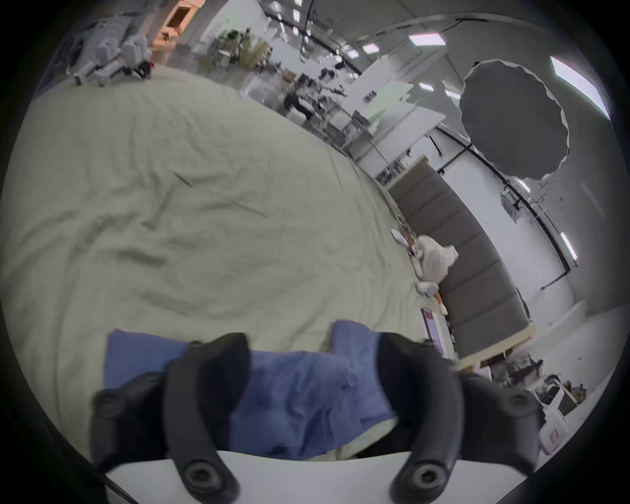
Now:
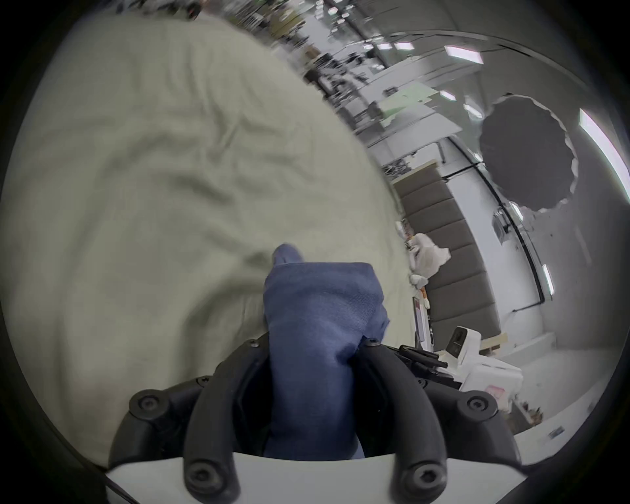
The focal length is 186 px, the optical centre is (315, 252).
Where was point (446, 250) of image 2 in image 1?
[451, 248]
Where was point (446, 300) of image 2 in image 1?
[464, 301]
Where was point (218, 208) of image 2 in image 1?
[153, 271]
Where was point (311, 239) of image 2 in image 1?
[258, 280]
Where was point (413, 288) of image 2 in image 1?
[423, 297]
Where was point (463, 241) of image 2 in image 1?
[471, 232]
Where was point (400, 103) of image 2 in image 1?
[381, 106]
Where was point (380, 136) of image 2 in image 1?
[370, 144]
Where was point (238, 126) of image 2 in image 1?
[175, 185]
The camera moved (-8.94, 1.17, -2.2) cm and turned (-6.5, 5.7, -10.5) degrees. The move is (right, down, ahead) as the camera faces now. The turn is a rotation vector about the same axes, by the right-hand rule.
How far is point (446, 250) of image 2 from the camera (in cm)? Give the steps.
Match in image 1: (451, 248)
Lens distortion: too large to triangulate
Depth ≈ 68.2 cm
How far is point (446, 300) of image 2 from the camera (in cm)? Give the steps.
Match in image 1: (464, 301)
Lens distortion: too large to triangulate
Depth ≈ 74.1 cm
